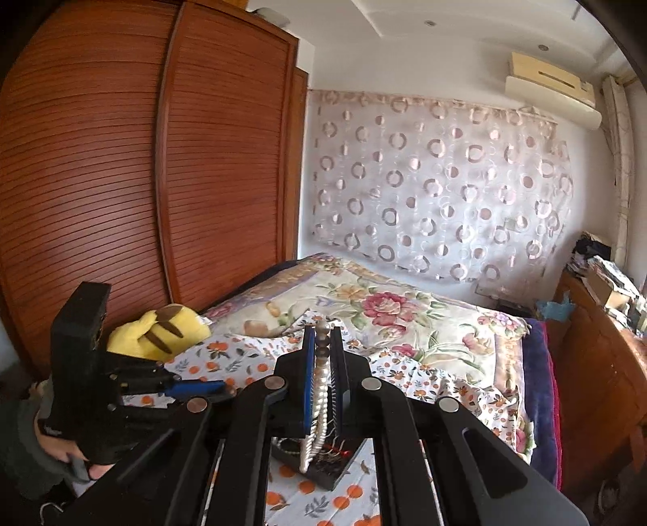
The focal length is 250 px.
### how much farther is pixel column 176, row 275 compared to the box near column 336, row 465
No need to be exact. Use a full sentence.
The depth of pixel column 176, row 275 exceeds that of the box near column 336, row 465 by 640mm.

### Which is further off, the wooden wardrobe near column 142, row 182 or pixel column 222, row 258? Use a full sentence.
Out of the wooden wardrobe near column 142, row 182 and pixel column 222, row 258, the one further from the camera is pixel column 222, row 258.

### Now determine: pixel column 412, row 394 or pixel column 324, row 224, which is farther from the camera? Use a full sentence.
Between pixel column 412, row 394 and pixel column 324, row 224, the greater distance from the camera belongs to pixel column 324, row 224.

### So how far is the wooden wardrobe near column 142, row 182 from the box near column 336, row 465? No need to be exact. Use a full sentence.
The segment joining the wooden wardrobe near column 142, row 182 and the box near column 336, row 465 has a length of 967mm.

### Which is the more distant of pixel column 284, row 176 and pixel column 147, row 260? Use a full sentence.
As for pixel column 284, row 176 and pixel column 147, row 260, the farther away is pixel column 284, row 176.

